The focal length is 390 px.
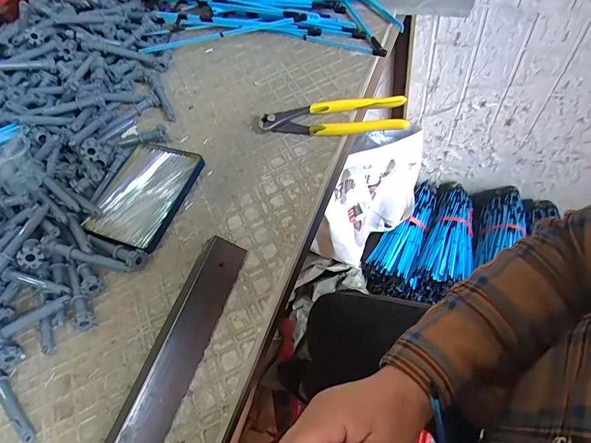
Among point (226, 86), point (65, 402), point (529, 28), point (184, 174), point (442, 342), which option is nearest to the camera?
point (442, 342)

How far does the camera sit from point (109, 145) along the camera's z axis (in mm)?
470

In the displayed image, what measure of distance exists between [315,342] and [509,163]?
641mm

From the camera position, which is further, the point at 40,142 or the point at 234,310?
the point at 40,142

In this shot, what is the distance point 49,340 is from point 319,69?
0.424 meters

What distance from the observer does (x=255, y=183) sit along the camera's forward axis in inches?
16.77

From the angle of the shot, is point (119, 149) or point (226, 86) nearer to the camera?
point (119, 149)

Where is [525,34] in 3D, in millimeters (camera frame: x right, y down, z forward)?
(384, -312, 643)

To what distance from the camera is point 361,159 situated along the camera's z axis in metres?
0.750

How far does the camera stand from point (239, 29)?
1.814 ft

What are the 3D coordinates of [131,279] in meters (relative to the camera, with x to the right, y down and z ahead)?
(-0.168, 0.059, 0.394)

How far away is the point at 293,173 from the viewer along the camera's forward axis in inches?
16.65

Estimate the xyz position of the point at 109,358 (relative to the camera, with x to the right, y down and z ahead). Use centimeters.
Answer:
(-17.1, 12.6, 35.4)

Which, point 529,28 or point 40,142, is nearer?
point 40,142

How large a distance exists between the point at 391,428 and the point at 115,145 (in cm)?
42.5

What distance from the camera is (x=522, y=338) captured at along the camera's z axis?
11.42 inches

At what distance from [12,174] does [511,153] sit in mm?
938

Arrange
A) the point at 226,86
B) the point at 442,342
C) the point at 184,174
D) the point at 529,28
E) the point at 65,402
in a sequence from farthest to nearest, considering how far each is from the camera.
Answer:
the point at 529,28 > the point at 226,86 > the point at 184,174 > the point at 65,402 > the point at 442,342

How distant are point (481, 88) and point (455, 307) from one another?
0.628 m

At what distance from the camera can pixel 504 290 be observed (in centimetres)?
30.2

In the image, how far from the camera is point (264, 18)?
0.546 m

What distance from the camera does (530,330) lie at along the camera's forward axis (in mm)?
288

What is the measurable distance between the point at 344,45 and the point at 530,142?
553 mm
